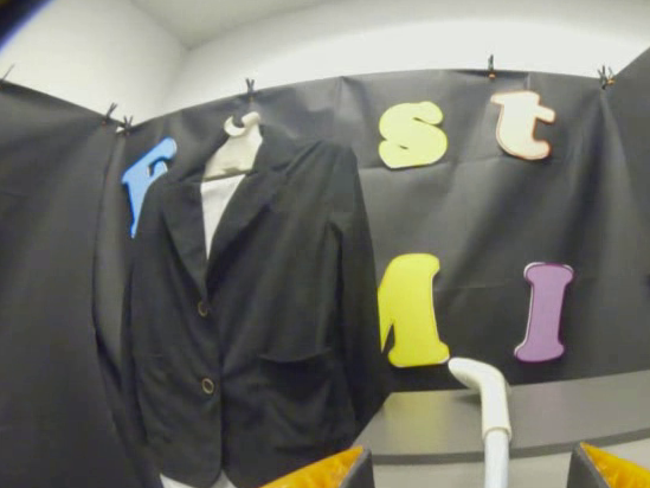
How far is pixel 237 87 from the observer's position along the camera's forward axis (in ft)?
4.72

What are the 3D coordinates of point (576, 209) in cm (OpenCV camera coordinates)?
(66.1, -13.6, 89.3)

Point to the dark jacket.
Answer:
(248, 321)

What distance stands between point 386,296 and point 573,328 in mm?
521

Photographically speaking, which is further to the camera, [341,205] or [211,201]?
[211,201]

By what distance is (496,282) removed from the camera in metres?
0.91

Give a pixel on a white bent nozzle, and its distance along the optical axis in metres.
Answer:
(484, 392), 0.423 metres

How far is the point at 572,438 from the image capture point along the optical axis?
0.986 feet

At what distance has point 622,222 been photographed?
2.733 feet

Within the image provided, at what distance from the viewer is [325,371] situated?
47.6 centimetres

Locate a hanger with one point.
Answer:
(242, 141)

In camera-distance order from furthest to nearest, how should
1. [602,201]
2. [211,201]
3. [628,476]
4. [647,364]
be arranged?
[602,201], [647,364], [211,201], [628,476]

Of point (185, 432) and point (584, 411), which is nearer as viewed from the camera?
point (584, 411)

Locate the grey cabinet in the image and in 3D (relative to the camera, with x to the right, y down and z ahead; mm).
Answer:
[561, 416], at (292, 254, 381)

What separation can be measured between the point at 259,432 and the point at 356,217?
1.224 feet

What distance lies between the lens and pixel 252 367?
49.7 cm

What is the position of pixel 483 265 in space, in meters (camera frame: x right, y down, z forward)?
(0.400, 0.059, 0.925)

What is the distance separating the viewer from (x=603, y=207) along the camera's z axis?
0.88 m

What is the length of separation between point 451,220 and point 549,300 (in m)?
0.36

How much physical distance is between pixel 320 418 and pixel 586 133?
1124mm

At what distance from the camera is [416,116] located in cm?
108.9
